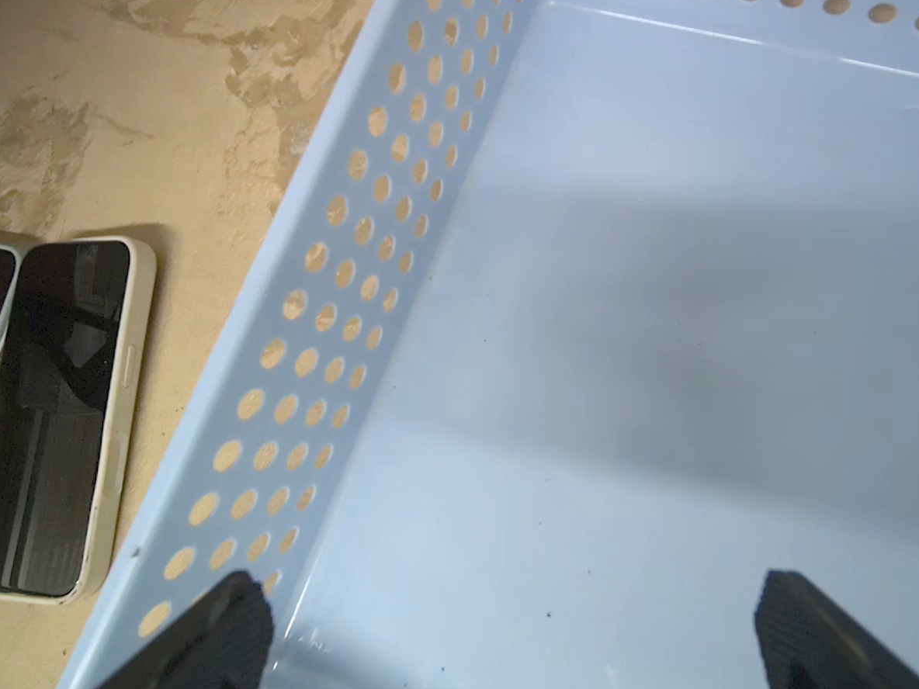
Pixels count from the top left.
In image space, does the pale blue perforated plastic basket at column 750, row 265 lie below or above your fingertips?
above
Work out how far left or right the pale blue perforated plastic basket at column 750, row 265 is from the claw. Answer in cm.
right: 8.7 cm
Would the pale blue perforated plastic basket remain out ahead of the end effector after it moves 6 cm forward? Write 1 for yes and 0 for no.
1
